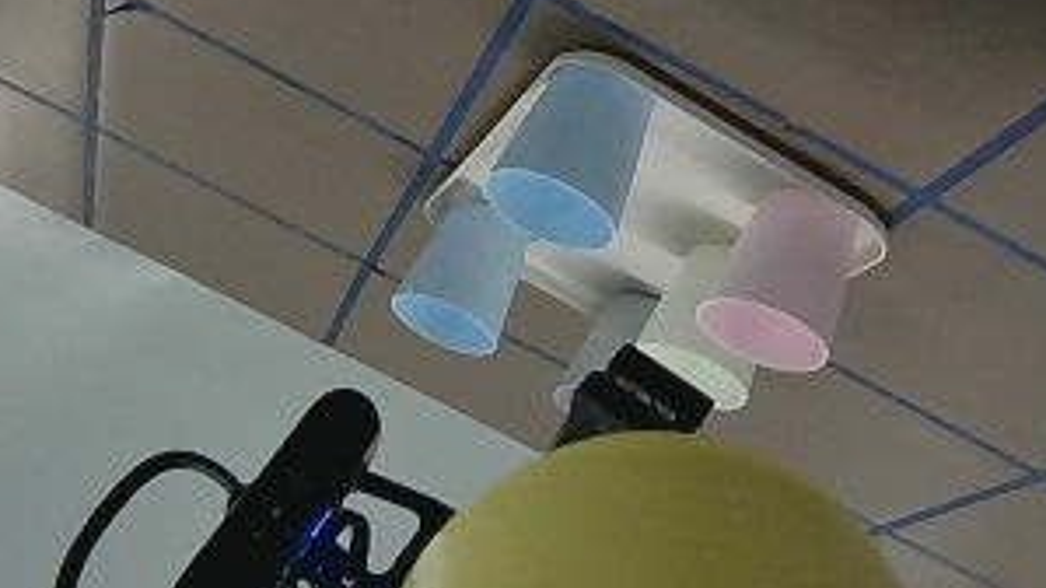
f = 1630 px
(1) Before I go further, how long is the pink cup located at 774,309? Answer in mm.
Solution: Looks like 99 mm.
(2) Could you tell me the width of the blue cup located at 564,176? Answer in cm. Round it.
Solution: Maybe 6 cm.
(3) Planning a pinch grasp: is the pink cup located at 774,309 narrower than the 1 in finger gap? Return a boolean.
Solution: False
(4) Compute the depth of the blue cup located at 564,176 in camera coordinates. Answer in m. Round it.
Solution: About 0.84 m from the camera.
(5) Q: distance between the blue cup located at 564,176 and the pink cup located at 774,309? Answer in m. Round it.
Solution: The distance is about 0.14 m.
